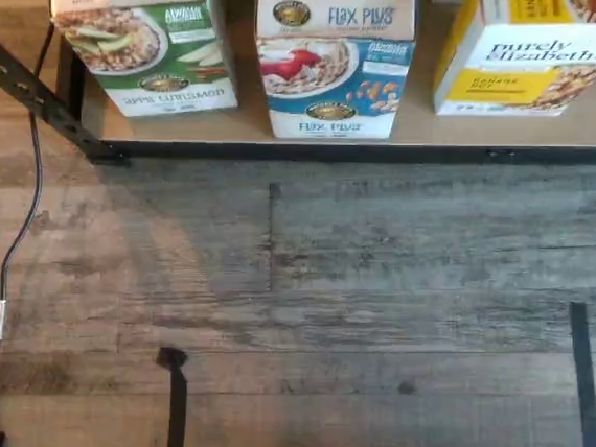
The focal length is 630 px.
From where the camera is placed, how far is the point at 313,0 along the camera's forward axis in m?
0.505

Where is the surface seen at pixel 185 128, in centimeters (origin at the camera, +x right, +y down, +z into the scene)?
(-12.3, -10.4, 69.6)

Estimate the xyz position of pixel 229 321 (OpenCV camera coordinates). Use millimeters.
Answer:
(-80, 114, 734)

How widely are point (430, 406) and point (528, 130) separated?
32.3 cm

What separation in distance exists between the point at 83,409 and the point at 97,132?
1.042 feet

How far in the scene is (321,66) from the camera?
0.536 metres

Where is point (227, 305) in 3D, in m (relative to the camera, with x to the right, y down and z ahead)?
(-0.083, 0.096, 0.737)

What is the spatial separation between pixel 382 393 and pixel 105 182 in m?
0.415

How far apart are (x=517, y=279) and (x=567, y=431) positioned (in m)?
0.174

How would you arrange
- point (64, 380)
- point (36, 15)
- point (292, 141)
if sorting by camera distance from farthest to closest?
point (36, 15), point (64, 380), point (292, 141)

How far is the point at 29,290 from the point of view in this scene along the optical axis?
29.72 inches

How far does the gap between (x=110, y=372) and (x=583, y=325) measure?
545mm

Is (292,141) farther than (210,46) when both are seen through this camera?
Yes

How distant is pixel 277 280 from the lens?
0.740 meters

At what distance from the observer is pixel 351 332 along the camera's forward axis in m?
0.725

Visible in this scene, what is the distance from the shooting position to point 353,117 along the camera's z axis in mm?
621

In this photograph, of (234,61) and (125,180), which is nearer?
(234,61)

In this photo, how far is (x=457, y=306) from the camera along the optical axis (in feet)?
2.377

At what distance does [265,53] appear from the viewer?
20.13 inches

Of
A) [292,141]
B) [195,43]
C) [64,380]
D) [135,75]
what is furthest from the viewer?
[64,380]

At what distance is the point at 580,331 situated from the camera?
28.07 inches

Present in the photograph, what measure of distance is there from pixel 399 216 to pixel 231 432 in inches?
12.47

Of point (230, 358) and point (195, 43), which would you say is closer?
point (195, 43)
